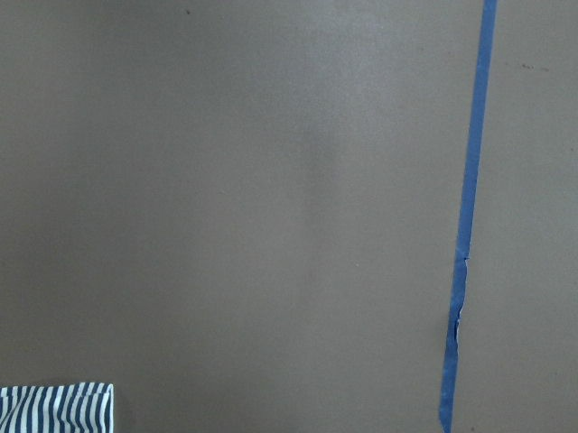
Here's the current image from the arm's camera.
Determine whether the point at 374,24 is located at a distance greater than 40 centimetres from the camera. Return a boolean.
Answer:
false
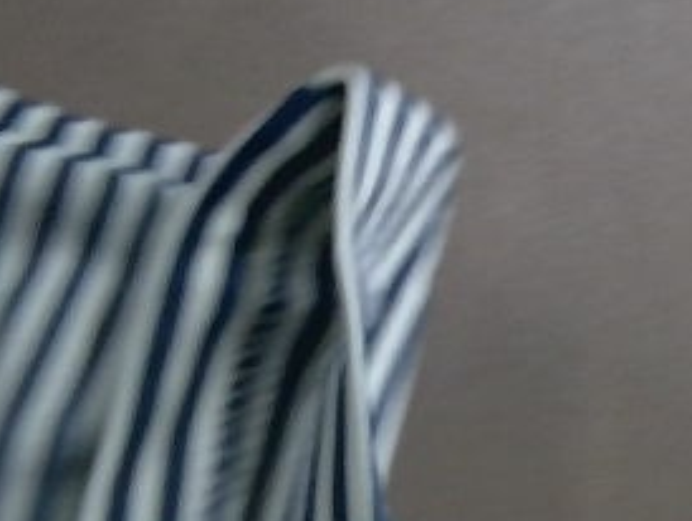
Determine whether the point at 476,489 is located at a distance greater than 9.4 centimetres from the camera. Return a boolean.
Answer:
true
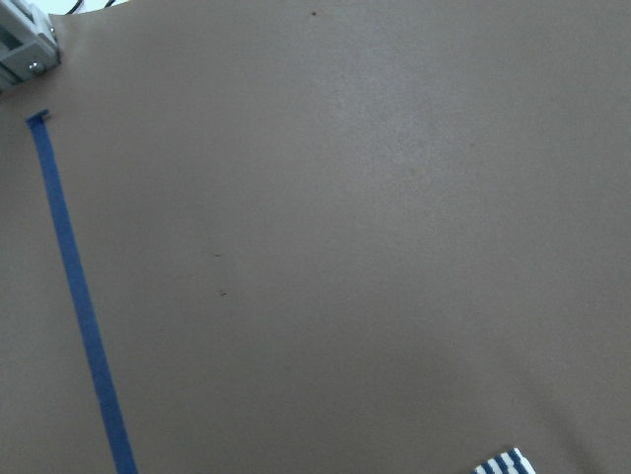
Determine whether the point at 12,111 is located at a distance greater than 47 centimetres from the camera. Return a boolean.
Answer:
false
